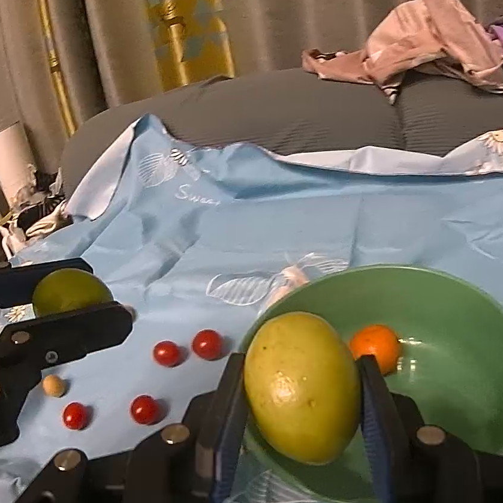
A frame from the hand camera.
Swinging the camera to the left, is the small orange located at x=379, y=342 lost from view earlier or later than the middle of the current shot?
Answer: earlier
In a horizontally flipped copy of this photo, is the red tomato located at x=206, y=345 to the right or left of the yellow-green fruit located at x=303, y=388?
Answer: right
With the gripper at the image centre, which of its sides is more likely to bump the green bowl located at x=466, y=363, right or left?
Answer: right
